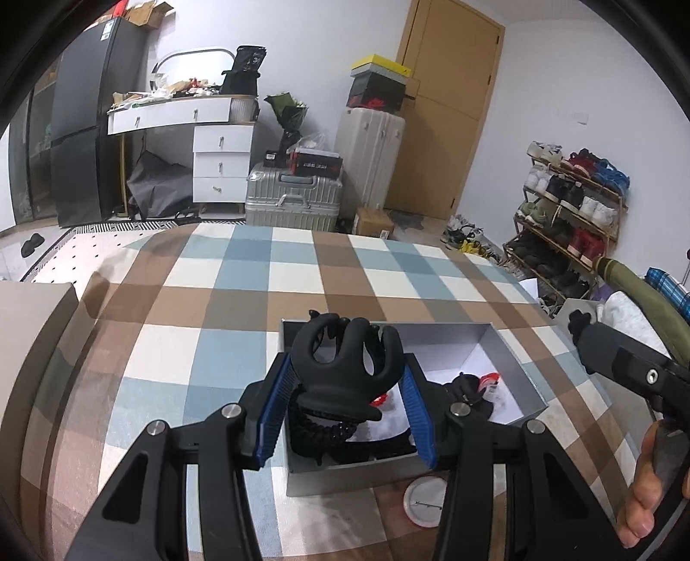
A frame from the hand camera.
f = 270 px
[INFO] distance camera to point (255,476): 5.2 in
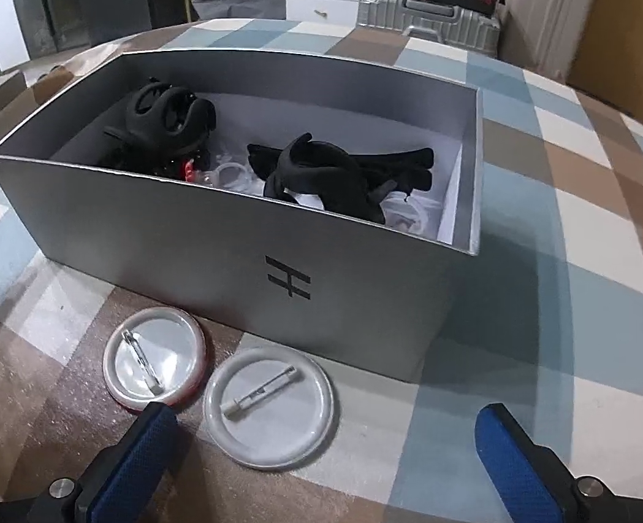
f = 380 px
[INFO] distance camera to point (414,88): 5.5 in
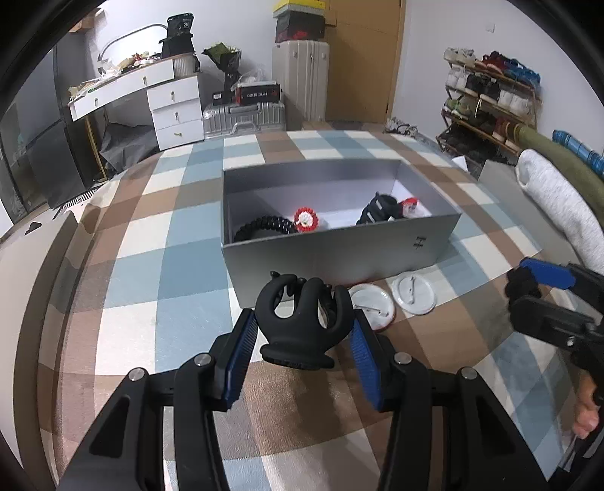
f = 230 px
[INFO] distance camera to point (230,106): 40.7 in
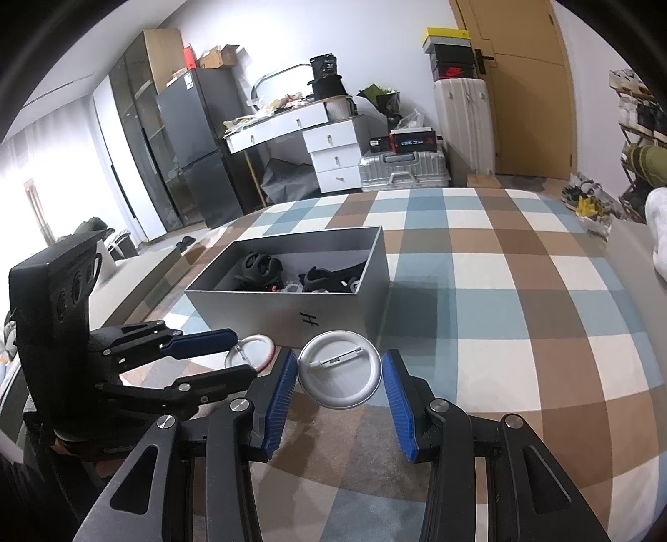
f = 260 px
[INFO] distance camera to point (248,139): 59.6 in
